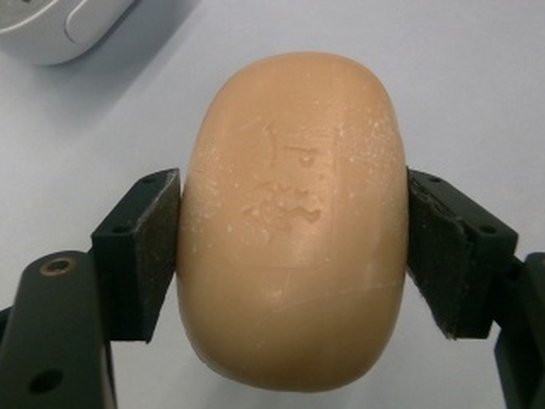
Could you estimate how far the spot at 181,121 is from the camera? 8.1 inches
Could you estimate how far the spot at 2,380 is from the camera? 1.9 inches
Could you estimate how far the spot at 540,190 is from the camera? 7.5 inches
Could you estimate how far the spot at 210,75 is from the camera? 8.3 inches
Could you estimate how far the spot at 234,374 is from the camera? 3.3 inches
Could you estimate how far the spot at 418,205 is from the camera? 3.7 inches
